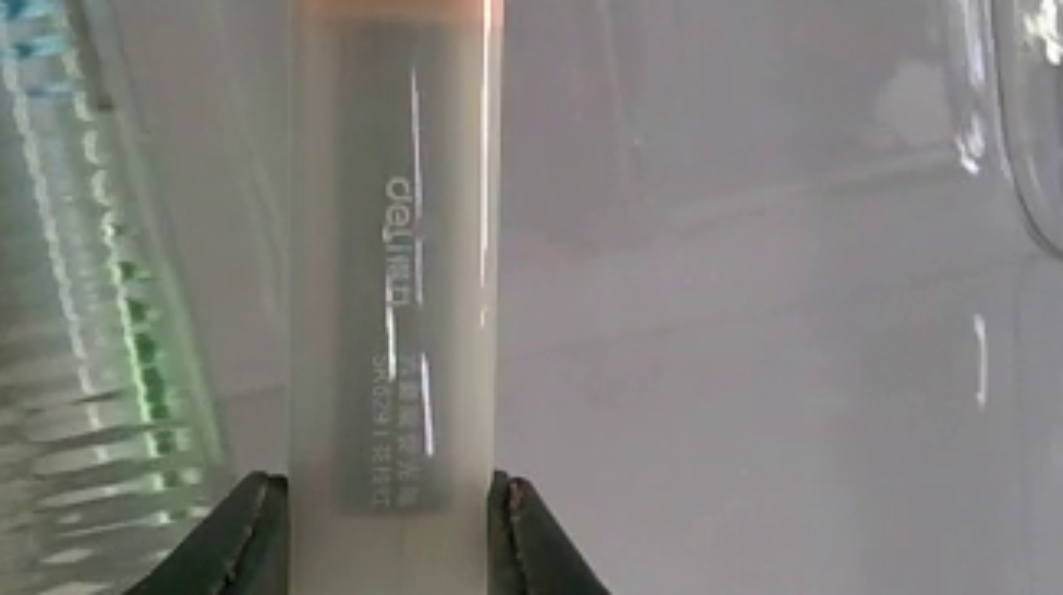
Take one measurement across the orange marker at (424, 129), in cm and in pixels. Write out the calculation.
Real size: about 2.1 cm
Edge pixels: (296, 129), (495, 129)
Size in the image = 495 - 296 = 199 px
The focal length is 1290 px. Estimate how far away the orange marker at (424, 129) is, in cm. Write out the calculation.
Distance = focal length * real size / size in the image = 1290 * 2.1 / 199 = 13.6 cm
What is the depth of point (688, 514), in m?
0.311
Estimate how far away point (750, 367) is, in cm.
30.6
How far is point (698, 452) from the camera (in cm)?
30.9
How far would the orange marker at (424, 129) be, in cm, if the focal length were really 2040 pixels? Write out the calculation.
Distance = focal length * real size / size in the image = 2040 * 2.1 / 199 = 21.5 cm
